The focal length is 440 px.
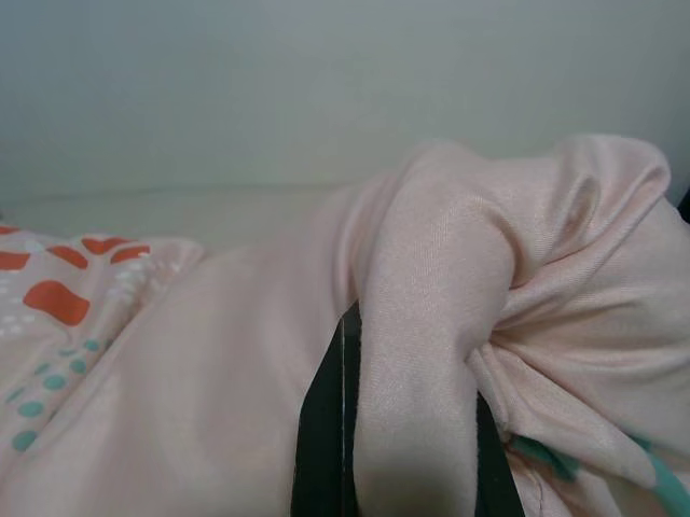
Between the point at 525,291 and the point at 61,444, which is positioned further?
the point at 61,444

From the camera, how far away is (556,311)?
97 mm

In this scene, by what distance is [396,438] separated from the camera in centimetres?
6.6

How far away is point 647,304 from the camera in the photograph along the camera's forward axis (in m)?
0.095

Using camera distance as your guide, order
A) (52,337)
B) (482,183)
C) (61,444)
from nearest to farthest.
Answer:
(482,183) → (61,444) → (52,337)

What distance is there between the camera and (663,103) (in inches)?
36.16

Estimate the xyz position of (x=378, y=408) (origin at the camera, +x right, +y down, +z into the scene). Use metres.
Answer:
(0.005, 0.024, 0.068)

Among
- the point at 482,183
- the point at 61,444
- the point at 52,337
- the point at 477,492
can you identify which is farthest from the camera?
the point at 52,337

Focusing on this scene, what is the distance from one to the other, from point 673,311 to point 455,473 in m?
0.066

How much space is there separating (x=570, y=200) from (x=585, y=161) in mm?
14

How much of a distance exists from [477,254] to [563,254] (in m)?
0.027

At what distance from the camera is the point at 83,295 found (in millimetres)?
262

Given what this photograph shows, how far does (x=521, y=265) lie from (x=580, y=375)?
0.030m

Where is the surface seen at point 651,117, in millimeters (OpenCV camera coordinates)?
(656, -289, 933)

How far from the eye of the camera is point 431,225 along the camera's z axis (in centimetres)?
8.3

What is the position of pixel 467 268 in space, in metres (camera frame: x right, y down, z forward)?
(0.022, 0.003, 0.079)

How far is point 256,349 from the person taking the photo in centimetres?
12.8

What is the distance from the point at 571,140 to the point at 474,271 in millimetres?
60

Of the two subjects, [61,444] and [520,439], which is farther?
[61,444]

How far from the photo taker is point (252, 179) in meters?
0.954

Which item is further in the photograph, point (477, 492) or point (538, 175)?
point (538, 175)

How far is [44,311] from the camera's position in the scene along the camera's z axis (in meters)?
0.244

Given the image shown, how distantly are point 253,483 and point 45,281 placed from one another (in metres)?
0.230
